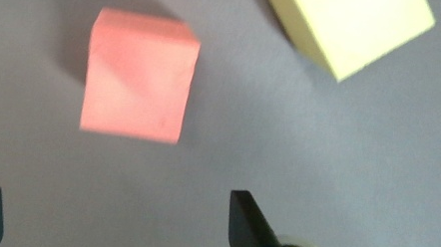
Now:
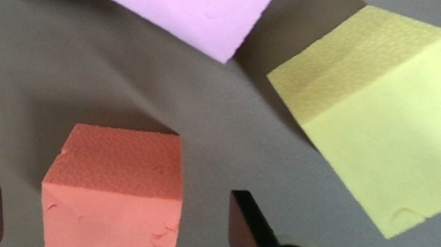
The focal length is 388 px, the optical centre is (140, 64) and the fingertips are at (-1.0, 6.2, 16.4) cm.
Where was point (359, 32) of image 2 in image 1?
out of view
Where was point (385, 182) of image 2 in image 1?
[342, 33]
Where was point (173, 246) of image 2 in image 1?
[187, 85]
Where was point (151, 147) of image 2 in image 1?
[167, 23]
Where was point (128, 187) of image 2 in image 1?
[157, 36]
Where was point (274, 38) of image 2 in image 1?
out of view
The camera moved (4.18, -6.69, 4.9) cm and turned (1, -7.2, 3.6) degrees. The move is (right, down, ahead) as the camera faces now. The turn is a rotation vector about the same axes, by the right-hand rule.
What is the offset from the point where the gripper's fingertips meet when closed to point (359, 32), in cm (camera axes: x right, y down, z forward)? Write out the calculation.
Match in image 1: out of view, so can't triangulate
Estimated depth ≈ 17.3 cm
Right of the camera = (x − centre x) × depth / focal length = (359 − 140) × 17.3 / 388 = 9.8 cm
Down from the camera = (y − centre y) × depth / focal length = (32 − 64) × 17.3 / 388 = -1.4 cm
Offset = (right, down, depth) − fingertips = (9.8, -1.4, 17.3) − (-1.0, 6.2, 16.4) = (10.8, -7.6, 0.9) cm
Would the fingertips close on that exact spot? no
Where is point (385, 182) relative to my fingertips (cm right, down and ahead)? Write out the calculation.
Match in image 1: (342, 33)
Lens distortion: small
Corrected for the turn = (342, 33) rotated by (-1, 7.2, -3.6) degrees = (406, 22)
Shift in y = 22 − 182 = -160 px
Pixels from centre = 22 − 64 = -42 px
Depth = (focal length × move down − pixels from centre × move ahead) / shift = (388 × (-6.69) − (-42) × 4.9) / (-160) = (-2595.72 − (-205.8)) / (-160) = -2389.92 / (-160) = 14.9 cm
Right of the camera = (x − centre x) × depth / focal length = (385 − 140) × 14.9 / 388 = 9.4 cm
Down from the camera = (y − centre y) × depth / focal length = (182 − 64) × 14.9 / 388 = 4.5 cm
Offset = (right, down, depth) − fingertips = (9.4, 4.5, 14.9) − (-1.0, 6.2, 16.4) = (10.4, -1.7, -1.5) cm
Would the fingertips close on that exact spot? no
